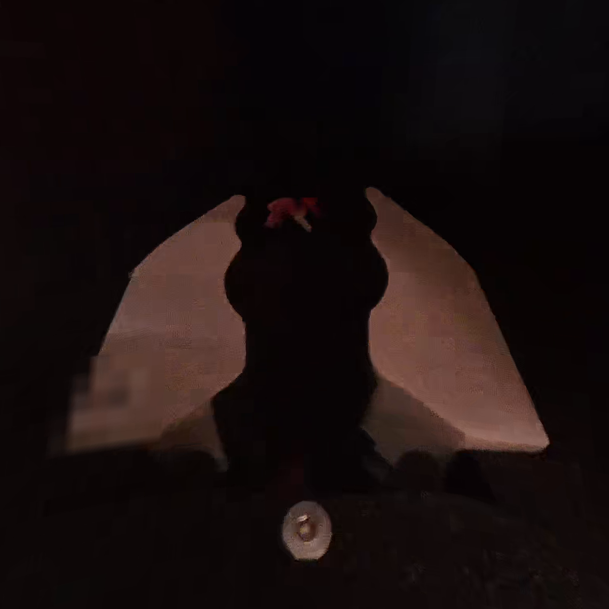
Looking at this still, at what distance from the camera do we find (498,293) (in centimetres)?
8.9

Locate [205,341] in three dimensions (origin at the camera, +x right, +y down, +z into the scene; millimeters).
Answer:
(-18, 6, 80)

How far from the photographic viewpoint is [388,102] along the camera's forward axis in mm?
110

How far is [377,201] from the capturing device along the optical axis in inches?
4.57

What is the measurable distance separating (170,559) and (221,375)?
28 millimetres

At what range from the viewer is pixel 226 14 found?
111mm

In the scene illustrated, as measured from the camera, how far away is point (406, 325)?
0.271 ft

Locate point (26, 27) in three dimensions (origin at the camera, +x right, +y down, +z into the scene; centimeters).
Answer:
(-6.5, -6.5, 9.1)

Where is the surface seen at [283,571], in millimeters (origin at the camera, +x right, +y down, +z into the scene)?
(-2, 28, 52)

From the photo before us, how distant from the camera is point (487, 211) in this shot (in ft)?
0.364

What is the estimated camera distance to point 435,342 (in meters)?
0.080

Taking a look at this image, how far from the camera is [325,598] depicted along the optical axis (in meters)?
0.050

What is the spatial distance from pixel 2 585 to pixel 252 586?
27 mm

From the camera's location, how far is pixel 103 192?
0.105 metres

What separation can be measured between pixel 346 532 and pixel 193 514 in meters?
0.018
